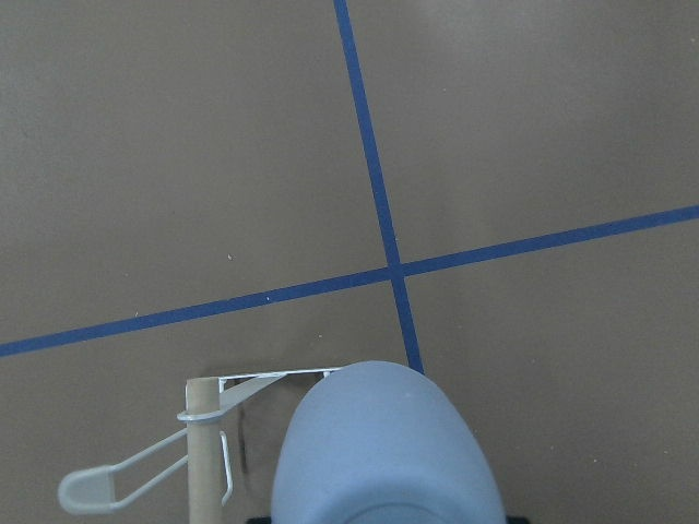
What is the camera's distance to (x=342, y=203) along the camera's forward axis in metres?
0.40

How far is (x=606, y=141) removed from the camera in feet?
1.30

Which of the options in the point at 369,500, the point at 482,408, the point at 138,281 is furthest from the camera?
the point at 138,281

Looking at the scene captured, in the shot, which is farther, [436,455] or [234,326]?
[234,326]

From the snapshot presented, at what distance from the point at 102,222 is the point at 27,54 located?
16.6 centimetres

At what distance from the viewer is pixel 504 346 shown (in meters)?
0.38

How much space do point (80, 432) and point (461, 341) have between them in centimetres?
30.5

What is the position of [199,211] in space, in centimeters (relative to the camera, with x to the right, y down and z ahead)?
(-12.1, -4.3, 40.9)

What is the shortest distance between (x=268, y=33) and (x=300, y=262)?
19.5cm

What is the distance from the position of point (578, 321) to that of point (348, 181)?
8.09 inches

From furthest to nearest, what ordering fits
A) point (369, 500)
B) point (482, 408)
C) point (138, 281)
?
1. point (138, 281)
2. point (482, 408)
3. point (369, 500)

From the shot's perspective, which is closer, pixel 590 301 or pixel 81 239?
pixel 590 301

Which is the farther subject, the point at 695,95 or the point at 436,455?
the point at 695,95

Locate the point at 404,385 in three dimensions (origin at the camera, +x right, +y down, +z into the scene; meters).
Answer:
(0.019, 0.041, 0.171)

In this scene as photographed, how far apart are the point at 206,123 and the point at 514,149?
0.25 m

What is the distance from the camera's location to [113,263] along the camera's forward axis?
0.41 metres

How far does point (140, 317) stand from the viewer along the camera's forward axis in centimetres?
40.3

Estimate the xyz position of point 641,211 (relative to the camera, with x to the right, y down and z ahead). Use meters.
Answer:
(0.224, -0.041, 0.388)

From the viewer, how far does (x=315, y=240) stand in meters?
0.40

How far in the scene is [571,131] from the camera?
1.305 feet

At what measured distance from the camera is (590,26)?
40.6 cm

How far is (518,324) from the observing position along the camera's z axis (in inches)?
15.13
